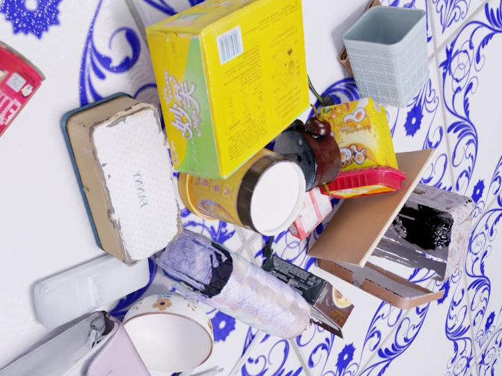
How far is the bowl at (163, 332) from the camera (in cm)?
74.4
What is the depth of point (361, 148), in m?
0.814
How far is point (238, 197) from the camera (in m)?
0.683
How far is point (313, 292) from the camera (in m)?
0.887
